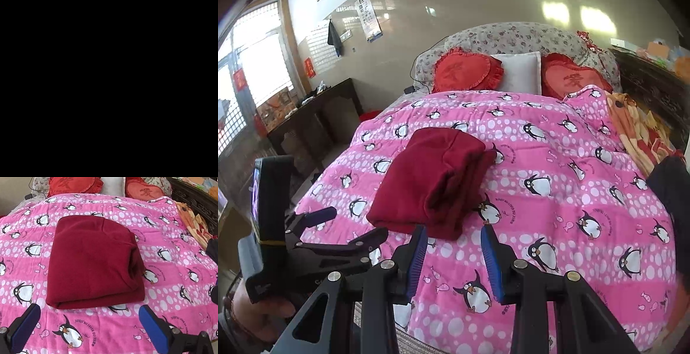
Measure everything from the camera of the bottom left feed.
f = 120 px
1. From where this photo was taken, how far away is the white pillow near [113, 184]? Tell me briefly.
Around 748 mm.
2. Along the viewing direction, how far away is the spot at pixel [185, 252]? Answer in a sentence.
The depth is 364 mm.
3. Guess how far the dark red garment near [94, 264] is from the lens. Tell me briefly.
Approximately 213 mm.
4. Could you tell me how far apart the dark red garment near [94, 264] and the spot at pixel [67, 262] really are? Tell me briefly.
About 53 mm.
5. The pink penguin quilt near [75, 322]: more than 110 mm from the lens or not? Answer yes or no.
yes
